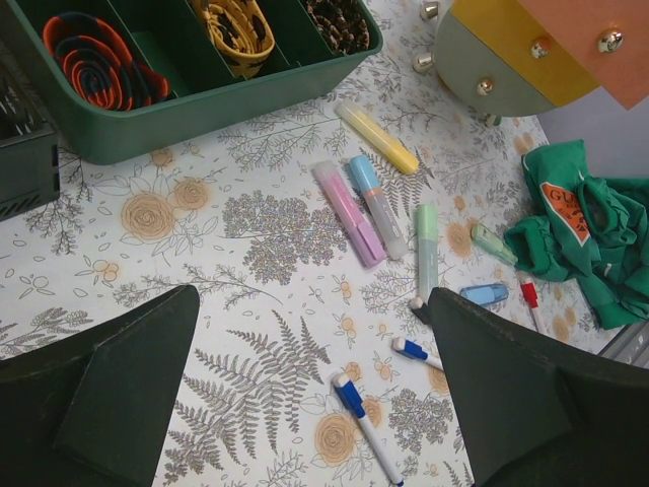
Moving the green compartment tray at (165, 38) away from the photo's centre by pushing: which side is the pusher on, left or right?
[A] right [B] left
[A]

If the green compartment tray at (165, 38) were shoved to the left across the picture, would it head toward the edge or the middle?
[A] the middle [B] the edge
[B]

